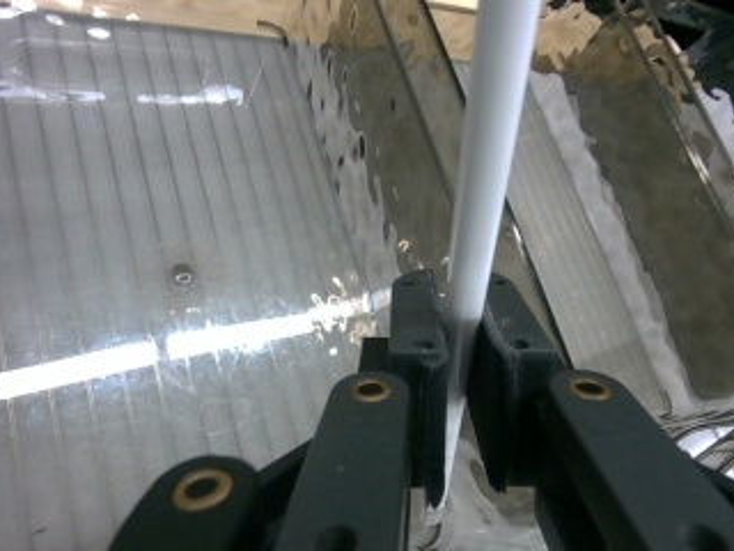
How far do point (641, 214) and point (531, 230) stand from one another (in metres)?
0.080

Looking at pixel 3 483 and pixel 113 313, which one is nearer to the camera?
pixel 3 483

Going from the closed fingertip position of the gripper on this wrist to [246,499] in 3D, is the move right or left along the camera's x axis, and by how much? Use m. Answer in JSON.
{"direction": "left", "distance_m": 0.032}

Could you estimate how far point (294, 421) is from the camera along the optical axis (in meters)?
0.192

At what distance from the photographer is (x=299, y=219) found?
22.4 centimetres

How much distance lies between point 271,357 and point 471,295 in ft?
0.421

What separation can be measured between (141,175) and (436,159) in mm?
117

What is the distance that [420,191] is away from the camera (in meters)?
0.183

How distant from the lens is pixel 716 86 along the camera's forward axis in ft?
1.299

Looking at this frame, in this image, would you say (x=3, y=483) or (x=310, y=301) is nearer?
(x=3, y=483)

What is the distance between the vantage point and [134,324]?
0.599 ft

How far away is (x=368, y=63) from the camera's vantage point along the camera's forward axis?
201 mm

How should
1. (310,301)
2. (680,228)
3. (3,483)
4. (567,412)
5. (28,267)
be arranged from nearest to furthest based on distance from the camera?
1. (567,412)
2. (3,483)
3. (28,267)
4. (310,301)
5. (680,228)

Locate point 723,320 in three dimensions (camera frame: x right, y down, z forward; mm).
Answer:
(196, 25, 257)

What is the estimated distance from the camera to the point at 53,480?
15.8cm

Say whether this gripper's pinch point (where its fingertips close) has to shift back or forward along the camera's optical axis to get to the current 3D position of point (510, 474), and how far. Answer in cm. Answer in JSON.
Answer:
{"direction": "back", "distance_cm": 3.6}

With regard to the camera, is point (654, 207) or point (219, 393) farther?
point (654, 207)

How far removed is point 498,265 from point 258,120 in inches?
5.24

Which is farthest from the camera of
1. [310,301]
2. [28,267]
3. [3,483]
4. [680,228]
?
[680,228]

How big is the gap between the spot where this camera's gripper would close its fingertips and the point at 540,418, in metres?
0.042

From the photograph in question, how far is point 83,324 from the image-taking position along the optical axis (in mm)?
176

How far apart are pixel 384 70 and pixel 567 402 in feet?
0.529

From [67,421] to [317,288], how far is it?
98 mm

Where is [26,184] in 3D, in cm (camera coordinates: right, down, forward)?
(-12.0, -3.2, 18.5)

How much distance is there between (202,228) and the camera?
20.5 cm

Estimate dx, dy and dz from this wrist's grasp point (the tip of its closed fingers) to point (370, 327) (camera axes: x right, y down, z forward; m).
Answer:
(-0.017, 0.015, 0.106)

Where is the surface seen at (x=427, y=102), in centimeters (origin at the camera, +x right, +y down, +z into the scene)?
(2.2, -6.3, 18.0)
